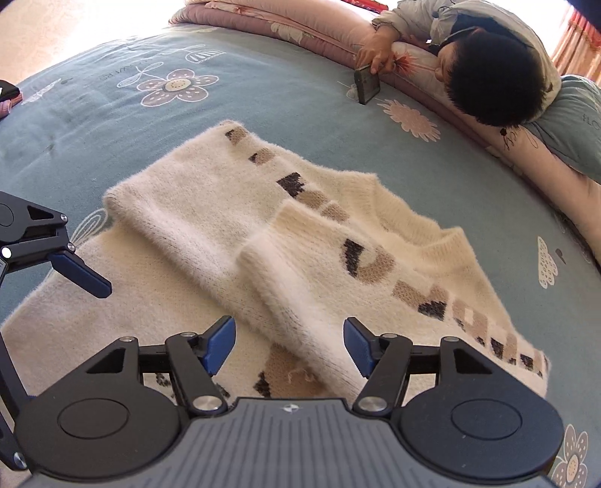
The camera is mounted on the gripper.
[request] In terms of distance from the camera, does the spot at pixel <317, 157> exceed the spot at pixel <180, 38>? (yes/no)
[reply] no
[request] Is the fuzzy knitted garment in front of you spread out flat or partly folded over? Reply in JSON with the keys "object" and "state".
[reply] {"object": "fuzzy knitted garment", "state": "partly folded over"}
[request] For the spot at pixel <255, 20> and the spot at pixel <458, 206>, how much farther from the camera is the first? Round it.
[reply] 0.33 m
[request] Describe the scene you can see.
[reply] A fuzzy cream sweater with brown and black patterning lies partly folded on a blue-grey bedspread decorated with flowers. Black gripper parts with blue tips reach in from the bottom and left edges. At the top right, a dark-haired person leans over the edge of the bed, holding a dark, flat device, with pink bedding bunched alongside.
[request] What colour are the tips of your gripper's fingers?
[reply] Dark blue
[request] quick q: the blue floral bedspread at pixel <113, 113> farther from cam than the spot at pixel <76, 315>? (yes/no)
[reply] yes
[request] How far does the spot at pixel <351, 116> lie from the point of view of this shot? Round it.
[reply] 0.44 m
